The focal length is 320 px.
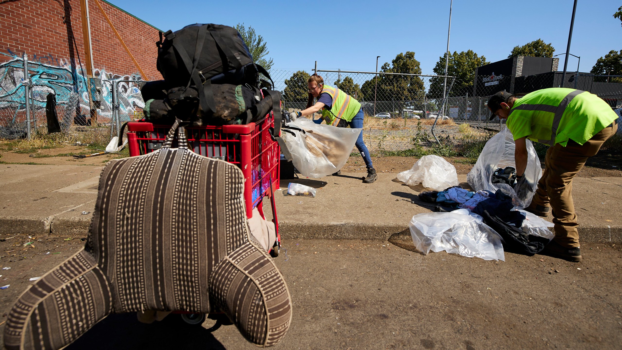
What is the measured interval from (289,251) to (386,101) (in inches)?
298

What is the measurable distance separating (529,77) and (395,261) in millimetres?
28056

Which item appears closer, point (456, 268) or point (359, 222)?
point (456, 268)

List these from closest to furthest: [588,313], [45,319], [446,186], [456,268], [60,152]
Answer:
[45,319]
[588,313]
[456,268]
[446,186]
[60,152]

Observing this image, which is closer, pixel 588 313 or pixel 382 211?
pixel 588 313

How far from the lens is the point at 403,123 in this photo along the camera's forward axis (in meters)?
15.2

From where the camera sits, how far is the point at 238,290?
3.90ft

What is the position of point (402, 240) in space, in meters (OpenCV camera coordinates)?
(0.93, 0.67, 3.29)

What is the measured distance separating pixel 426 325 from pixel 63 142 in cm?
1028

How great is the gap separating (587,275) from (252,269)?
2.99m

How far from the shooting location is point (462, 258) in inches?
116

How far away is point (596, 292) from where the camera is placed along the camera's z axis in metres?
2.44

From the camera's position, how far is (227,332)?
196 centimetres

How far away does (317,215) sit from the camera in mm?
3561

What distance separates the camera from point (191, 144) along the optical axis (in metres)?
1.81

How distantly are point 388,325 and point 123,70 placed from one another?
57.5 ft

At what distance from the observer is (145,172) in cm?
133

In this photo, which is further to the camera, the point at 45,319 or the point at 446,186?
the point at 446,186

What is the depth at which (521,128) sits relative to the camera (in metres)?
3.29

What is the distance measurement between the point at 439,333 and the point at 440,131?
36.6 feet

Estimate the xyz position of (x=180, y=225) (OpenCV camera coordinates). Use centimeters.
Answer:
(-51, 20, 125)

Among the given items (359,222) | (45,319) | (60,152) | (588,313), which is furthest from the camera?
(60,152)

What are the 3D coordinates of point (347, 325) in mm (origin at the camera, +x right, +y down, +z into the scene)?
(229, 943, 2025)
